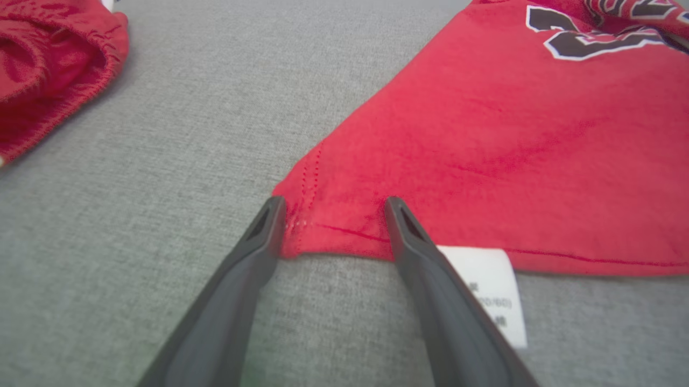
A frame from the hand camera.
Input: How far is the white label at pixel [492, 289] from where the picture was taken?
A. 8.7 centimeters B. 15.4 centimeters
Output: A. 8.7 centimeters
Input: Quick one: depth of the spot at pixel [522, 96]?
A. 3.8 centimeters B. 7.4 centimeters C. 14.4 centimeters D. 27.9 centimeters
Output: C. 14.4 centimeters
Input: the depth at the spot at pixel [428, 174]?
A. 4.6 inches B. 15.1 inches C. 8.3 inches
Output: A. 4.6 inches
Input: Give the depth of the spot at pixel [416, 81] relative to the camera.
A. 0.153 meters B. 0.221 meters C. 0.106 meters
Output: A. 0.153 meters
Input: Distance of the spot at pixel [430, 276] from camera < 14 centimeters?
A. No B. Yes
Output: B. Yes
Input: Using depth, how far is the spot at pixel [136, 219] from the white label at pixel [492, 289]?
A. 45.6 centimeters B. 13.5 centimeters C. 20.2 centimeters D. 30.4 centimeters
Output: B. 13.5 centimeters
